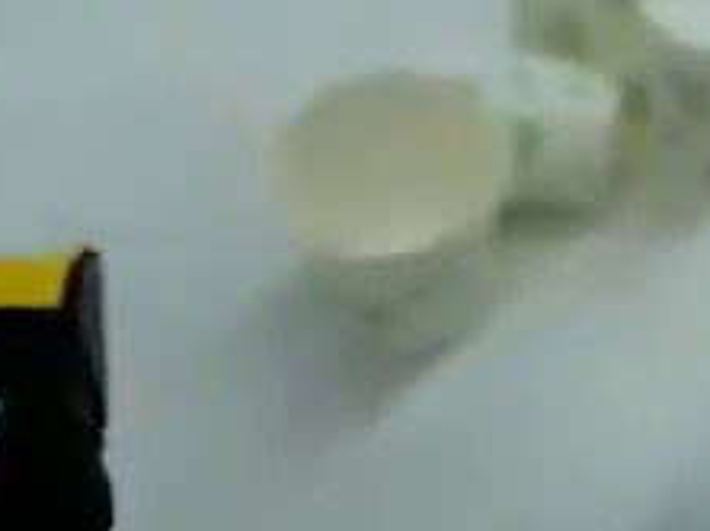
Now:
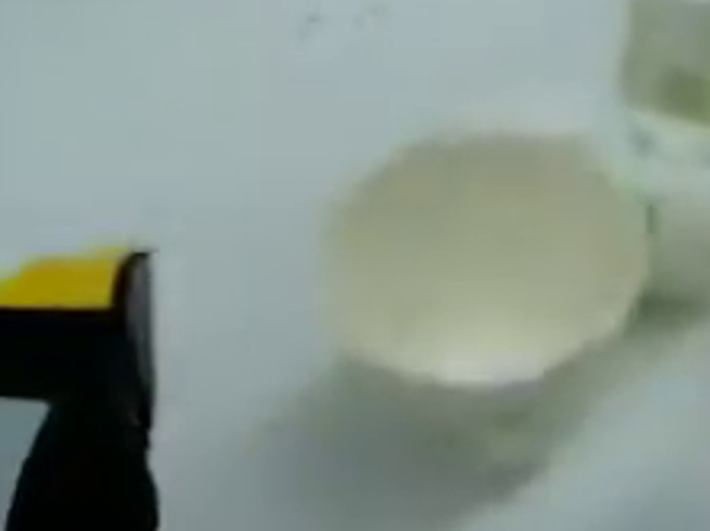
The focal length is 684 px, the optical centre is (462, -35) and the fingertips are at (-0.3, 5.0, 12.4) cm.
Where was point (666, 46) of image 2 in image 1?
out of view
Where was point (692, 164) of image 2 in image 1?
[562, 97]
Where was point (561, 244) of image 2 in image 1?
[453, 157]
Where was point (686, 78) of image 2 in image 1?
[567, 24]
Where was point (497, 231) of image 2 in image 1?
[404, 149]
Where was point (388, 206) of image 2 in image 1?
[320, 133]
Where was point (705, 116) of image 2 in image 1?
[581, 57]
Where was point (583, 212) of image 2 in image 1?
[470, 132]
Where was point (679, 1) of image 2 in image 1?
out of view
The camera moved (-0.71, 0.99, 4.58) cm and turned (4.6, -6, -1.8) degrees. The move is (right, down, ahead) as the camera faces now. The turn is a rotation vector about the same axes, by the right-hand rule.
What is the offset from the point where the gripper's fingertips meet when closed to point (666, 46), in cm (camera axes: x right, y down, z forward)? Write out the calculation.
In image 1: out of view, so can't triangulate
Estimated depth ≈ 22.6 cm
Right of the camera ≈ 7.0 cm
Down from the camera ≈ 2.8 cm
From the fingertips = (right, down, depth) - fingertips = (7.0, 2.8, 22.6) - (-0.3, 5.0, 12.4) = (7.3, -2.2, 10.2) cm
Between the fingers? no
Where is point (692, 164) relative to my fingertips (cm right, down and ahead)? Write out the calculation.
In image 1: (562, 97)
Lens distortion: too large to triangulate
Estimated depth ≈ 18.5 cm
Right of the camera ≈ 6.7 cm
Down from the camera ≈ 5.8 cm
From the fingertips = (right, down, depth) - fingertips = (6.7, 5.8, 18.5) - (-0.3, 5.0, 12.4) = (7.0, 0.8, 6.1) cm
Between the fingers? no
